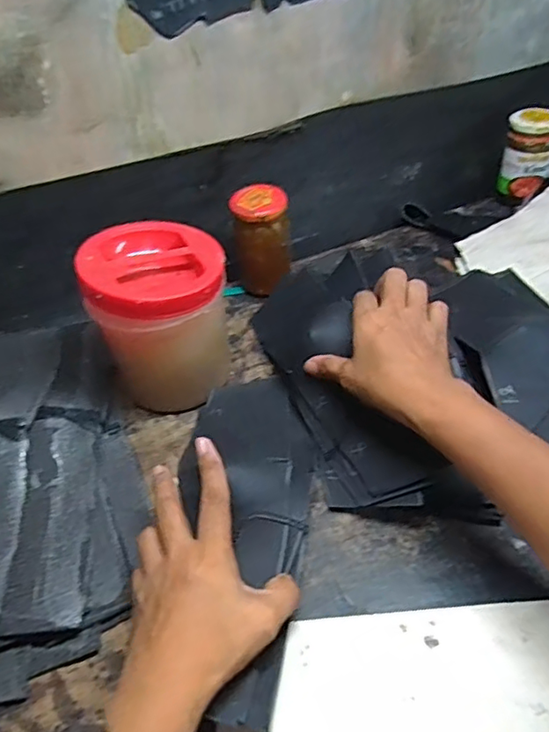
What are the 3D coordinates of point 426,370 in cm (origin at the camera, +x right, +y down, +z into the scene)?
(10.5, 0.3, 39.5)

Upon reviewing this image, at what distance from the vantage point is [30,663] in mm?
381

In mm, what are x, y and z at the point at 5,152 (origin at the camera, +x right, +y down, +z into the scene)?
(-260, -206, 550)

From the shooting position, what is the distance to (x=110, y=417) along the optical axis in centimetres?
52.9

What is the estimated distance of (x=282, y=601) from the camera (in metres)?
0.347

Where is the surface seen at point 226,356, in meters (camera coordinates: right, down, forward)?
(-0.048, -0.009, 0.573)

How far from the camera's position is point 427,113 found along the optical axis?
0.717m

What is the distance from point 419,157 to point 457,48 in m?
0.126

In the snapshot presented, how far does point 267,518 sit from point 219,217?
1.305 ft

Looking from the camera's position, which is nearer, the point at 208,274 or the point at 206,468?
the point at 206,468

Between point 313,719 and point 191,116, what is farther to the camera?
point 191,116

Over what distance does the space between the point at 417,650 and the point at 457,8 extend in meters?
0.655

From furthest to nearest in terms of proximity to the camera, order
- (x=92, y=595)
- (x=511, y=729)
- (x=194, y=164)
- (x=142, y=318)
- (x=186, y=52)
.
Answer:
(x=194, y=164)
(x=186, y=52)
(x=142, y=318)
(x=92, y=595)
(x=511, y=729)

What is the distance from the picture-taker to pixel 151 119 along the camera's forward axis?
22.97 inches

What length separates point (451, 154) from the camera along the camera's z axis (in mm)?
755

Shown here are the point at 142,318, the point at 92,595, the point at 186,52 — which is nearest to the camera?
the point at 92,595

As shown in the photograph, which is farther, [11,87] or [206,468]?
[11,87]

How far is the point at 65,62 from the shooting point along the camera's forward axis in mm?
523

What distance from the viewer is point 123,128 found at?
0.579 metres

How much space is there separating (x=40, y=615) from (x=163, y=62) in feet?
1.629

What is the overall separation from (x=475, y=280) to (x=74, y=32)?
1.493ft

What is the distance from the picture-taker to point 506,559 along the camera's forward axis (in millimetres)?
415

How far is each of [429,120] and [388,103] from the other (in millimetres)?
70
